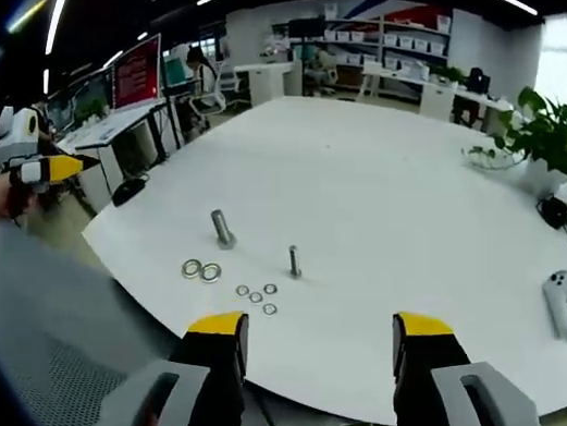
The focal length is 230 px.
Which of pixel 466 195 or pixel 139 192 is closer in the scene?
pixel 466 195

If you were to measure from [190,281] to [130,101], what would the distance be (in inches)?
30.41

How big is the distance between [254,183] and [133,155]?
7.050 feet

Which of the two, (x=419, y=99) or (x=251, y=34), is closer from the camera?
(x=419, y=99)

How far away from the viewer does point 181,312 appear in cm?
28.5

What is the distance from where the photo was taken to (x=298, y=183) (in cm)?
49.9

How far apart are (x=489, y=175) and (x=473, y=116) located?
3764 mm

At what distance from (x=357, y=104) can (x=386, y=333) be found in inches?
43.01

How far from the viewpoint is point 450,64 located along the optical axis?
3.257 metres

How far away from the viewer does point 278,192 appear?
1.575ft

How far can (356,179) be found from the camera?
496 millimetres

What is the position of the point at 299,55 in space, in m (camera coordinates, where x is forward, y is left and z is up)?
(3.486, -0.211, 2.879)

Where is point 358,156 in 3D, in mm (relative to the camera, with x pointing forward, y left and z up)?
(583, -199, 153)

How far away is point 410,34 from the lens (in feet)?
11.112

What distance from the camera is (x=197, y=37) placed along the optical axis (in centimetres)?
409.2

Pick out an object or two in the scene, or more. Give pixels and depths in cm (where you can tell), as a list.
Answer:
- potted plant (561, 138)
- thick stud (222, 229): 35.3 cm
- white hand controller (561, 303)

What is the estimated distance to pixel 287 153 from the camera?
0.618 m

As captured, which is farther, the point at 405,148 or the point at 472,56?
the point at 472,56
